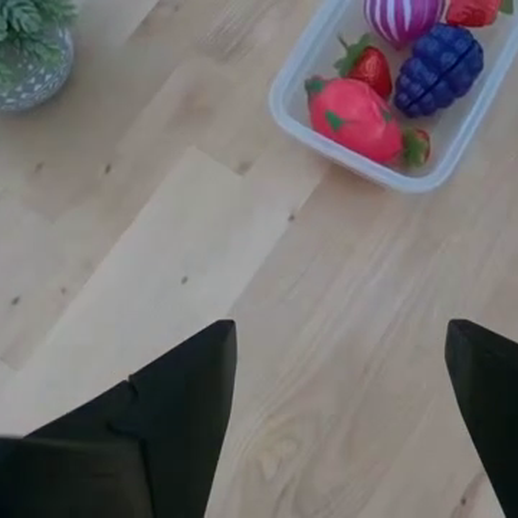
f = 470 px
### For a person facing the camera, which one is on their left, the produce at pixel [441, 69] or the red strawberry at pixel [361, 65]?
the produce

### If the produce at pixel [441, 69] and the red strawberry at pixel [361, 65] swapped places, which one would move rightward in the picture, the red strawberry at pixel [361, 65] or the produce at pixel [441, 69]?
the red strawberry

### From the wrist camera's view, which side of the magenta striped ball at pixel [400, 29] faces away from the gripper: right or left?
right

